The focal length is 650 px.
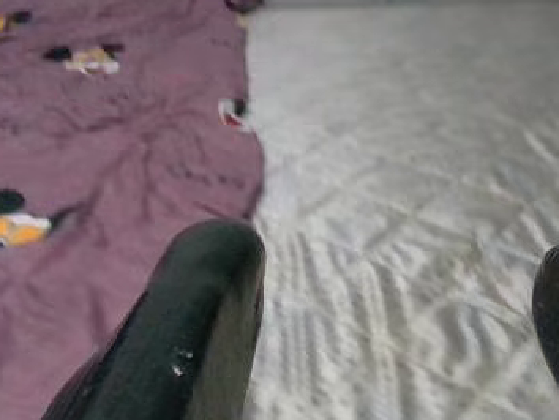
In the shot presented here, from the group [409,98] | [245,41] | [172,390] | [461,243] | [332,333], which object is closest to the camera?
[172,390]

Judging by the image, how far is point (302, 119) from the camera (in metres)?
0.941

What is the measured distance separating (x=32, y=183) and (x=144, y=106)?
21.6 cm

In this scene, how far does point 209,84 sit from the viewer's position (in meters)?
1.000

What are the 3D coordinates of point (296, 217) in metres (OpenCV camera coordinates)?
(0.020, 0.009, 0.734)

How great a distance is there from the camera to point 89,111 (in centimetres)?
94.5

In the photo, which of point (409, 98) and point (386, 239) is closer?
point (386, 239)

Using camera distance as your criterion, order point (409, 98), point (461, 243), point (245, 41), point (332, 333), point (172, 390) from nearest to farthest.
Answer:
point (172, 390)
point (332, 333)
point (461, 243)
point (409, 98)
point (245, 41)

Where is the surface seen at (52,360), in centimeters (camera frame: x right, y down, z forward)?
(-18.2, 12.3, 54.4)

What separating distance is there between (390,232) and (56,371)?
355 mm

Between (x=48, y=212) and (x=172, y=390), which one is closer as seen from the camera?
(x=172, y=390)

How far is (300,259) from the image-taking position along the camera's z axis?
0.669 metres

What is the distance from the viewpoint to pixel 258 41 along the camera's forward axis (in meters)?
1.217

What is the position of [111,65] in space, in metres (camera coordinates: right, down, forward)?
(-0.266, -0.230, 1.077)

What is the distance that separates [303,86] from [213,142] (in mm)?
249

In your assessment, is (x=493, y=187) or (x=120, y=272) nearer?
(x=120, y=272)

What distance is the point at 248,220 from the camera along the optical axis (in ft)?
2.411

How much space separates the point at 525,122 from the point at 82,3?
32.69 inches

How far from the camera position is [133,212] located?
72.9 centimetres

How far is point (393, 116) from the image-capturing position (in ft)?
3.071

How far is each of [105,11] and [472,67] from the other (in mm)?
675

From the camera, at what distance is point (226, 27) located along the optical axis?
1.223 metres

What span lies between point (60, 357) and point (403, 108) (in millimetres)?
610
